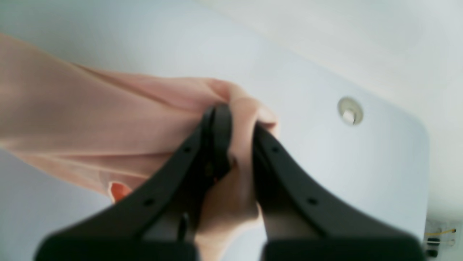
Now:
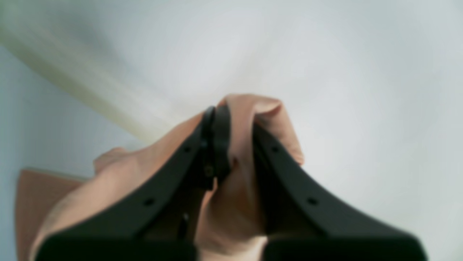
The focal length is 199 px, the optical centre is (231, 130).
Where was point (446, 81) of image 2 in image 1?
out of view
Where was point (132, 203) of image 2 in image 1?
on the gripper
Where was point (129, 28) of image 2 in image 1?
out of view
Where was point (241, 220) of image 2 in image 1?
moved
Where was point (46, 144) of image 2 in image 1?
[103, 23]
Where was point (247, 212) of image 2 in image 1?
moved
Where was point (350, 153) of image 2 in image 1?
out of view
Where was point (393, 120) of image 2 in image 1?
out of view
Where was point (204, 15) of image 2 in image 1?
out of view
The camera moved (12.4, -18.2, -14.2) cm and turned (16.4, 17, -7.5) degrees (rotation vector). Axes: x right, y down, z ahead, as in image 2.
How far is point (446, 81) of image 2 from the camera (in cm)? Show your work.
Match in image 1: out of view, so can't triangulate
Estimated depth ≈ 40.7 cm
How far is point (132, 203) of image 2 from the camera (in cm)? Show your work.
Match in image 1: it moves with the camera, so can't triangulate
Estimated depth ≈ 5.7 cm
